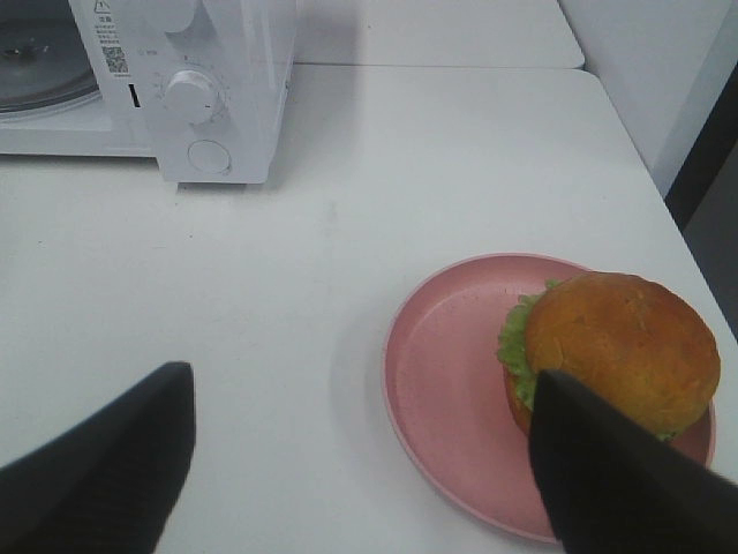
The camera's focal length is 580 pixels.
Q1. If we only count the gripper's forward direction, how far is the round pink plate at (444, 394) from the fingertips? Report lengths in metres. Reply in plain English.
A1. Approximately 0.230 meters.

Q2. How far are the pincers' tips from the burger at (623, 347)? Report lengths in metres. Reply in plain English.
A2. Distance is 0.228 meters.

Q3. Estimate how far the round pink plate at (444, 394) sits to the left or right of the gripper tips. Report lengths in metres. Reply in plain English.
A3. 0.050 meters to the right, more or less.

